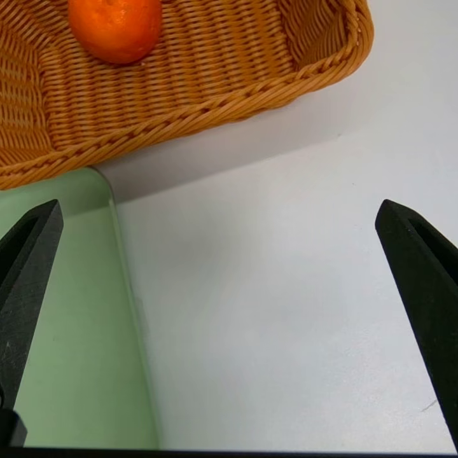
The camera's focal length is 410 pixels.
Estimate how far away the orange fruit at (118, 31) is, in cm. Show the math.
True size ≈ 6.7 cm
Endpoints: (72, 31), (159, 31)
Apparent size = 159 − 72 = 87 px
Distance from the camera = focal length × true size ÷ apparent size = 410 × 6.7 ÷ 87 = 31.6 cm
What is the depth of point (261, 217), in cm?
33.6
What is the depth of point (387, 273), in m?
0.31
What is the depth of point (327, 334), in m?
0.31
